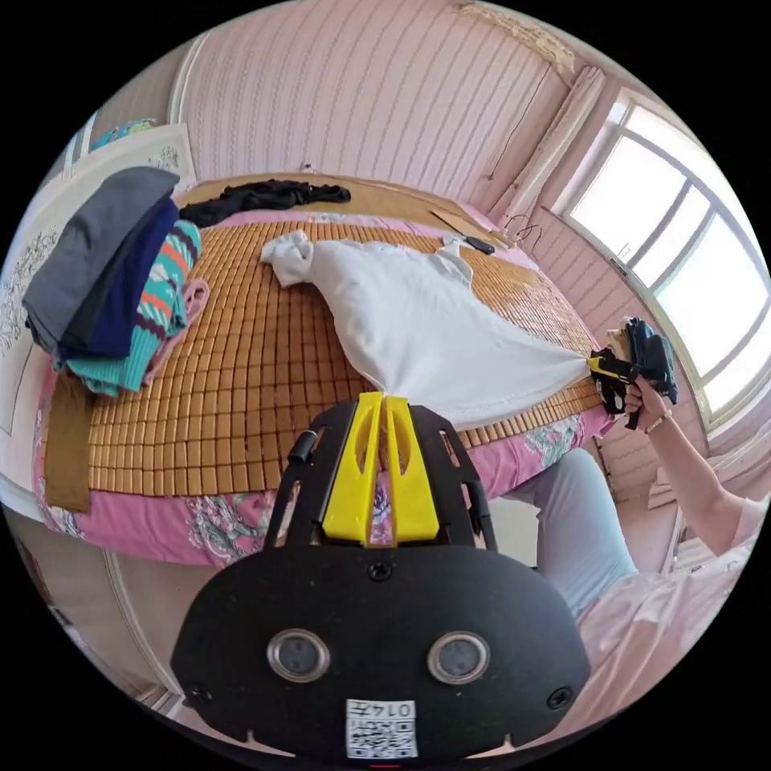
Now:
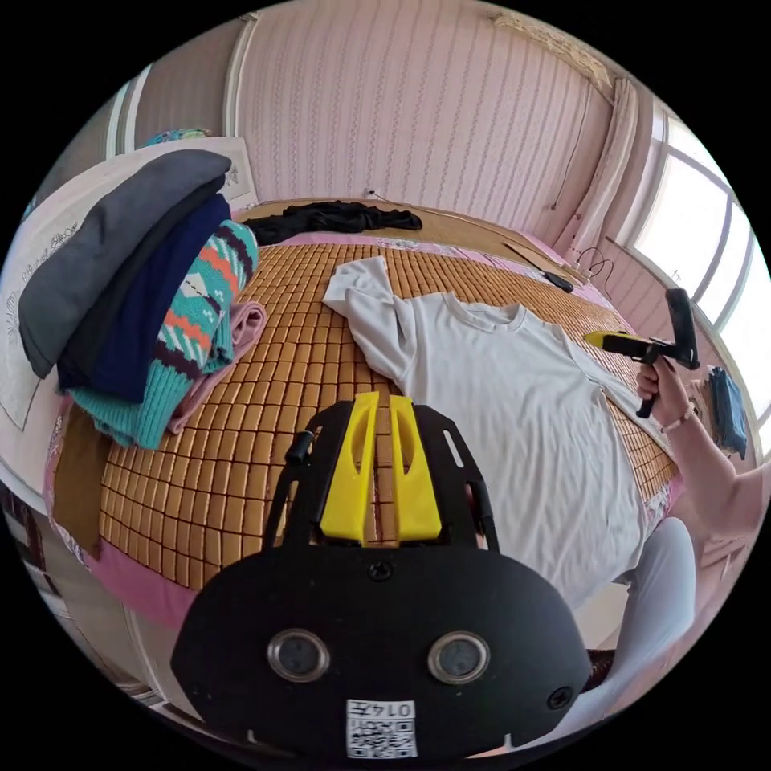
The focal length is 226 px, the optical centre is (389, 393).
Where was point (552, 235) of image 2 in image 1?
[487, 204]
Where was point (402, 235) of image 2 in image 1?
[329, 209]
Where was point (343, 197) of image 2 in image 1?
[278, 174]
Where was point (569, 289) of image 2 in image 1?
[489, 251]
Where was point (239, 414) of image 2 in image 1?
[194, 362]
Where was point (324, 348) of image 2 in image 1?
[254, 309]
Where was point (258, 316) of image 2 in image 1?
[202, 290]
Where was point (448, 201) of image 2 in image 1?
[383, 173]
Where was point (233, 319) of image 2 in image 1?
[184, 294]
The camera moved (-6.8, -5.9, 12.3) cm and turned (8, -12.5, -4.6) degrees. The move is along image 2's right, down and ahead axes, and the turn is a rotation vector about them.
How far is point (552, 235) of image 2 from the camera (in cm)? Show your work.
Same point in image 1: (487, 204)
Lens distortion: too large to triangulate
Estimated depth ≈ 141.9 cm
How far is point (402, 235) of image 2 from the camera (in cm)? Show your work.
Same point in image 1: (329, 209)
Lens distortion: too large to triangulate
Estimated depth ≈ 77.2 cm
